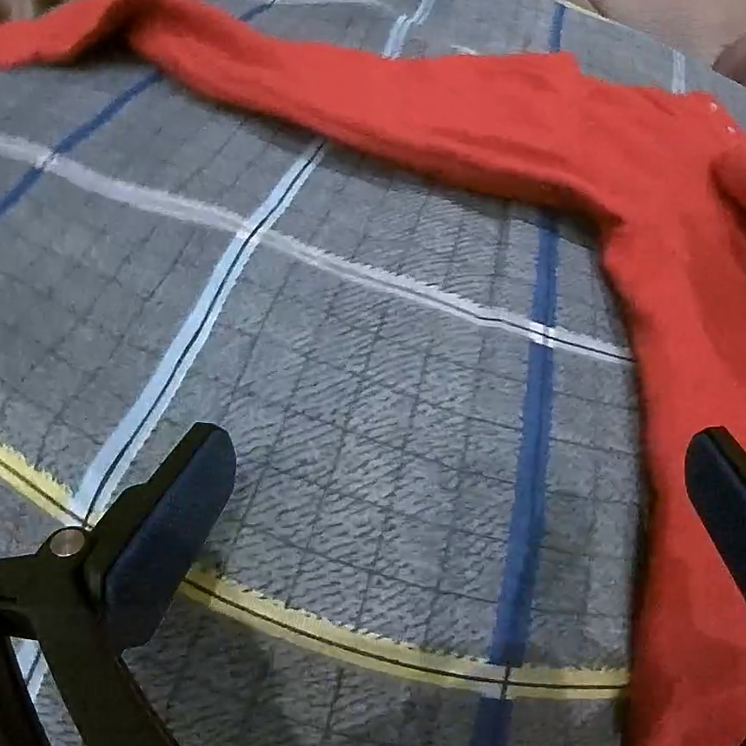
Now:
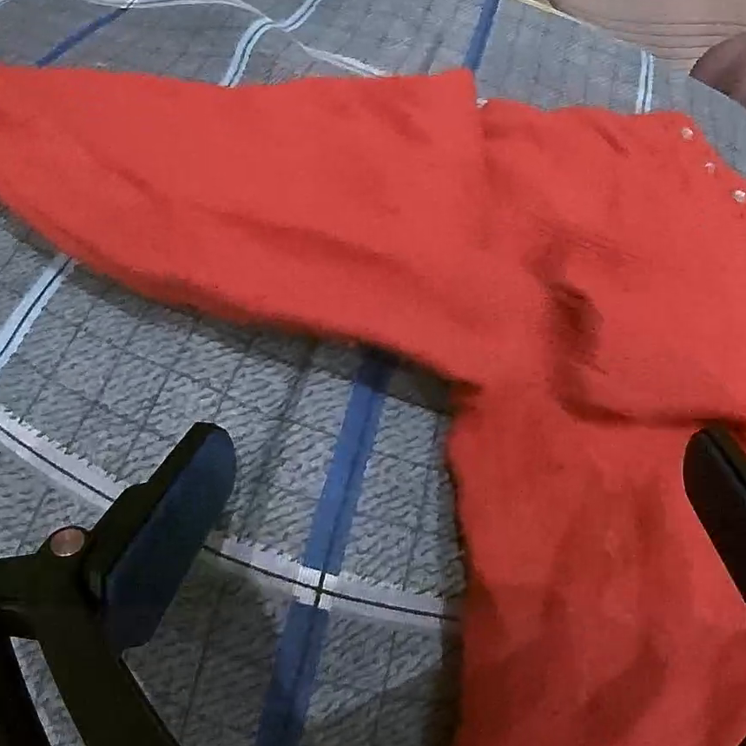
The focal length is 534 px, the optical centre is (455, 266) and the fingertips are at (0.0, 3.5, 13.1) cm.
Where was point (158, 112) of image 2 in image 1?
[360, 68]
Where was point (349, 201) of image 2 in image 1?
[517, 124]
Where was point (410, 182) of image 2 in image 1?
[552, 112]
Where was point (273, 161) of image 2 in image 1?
[459, 101]
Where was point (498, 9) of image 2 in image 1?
[564, 18]
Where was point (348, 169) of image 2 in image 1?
[510, 106]
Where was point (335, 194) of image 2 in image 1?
[507, 120]
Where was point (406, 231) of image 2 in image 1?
[556, 137]
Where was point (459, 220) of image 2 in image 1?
[585, 133]
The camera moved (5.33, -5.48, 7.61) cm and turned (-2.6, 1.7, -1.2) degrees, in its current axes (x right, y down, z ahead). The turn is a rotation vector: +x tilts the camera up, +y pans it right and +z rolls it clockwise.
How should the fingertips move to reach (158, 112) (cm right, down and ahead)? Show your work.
Match in image 1: (360, 68)
Lens distortion: too large to triangulate
Depth by eye ≈ 16.1 cm
Right of the camera ≈ -10.4 cm
Down from the camera ≈ -5.4 cm
Offset = (right, down, depth) - fingertips = (-10.4, -5.4, 16.1) - (0.0, 3.5, 13.1) = (-10.4, -8.9, 3.0) cm
Between the fingers? no
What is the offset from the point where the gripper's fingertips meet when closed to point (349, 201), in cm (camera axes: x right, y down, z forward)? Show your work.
Match in image 1: (517, 124)
Lens distortion: small
Corrected for the turn = (517, 124) rotated by (2.6, -1.7, 1.2) degrees = (505, 99)
Shift in x = 505 - 349 = 156 px
Pixels from centre = 505 - 455 = 50 px
Depth = (focal length * move right - pixels from centre * move ahead) / shift = (534 * 5.33 - 50 * 7.61) / 156 = (2846.22 - 380.5) / 156 = 2465.72 / 156 = 15.8 cm
Right of the camera = (x - centre x) * depth / focal length = (349 - 455) * 15.8 / 534 = -3.1 cm
Down from the camera = (y - centre y) * depth / focal length = (201 - 266) * 15.8 / 534 = -1.9 cm
Offset = (right, down, depth) - fingertips = (-3.1, -1.9, 15.8) - (0.0, 3.5, 13.1) = (-3.1, -5.4, 2.7) cm
Between the fingers? no
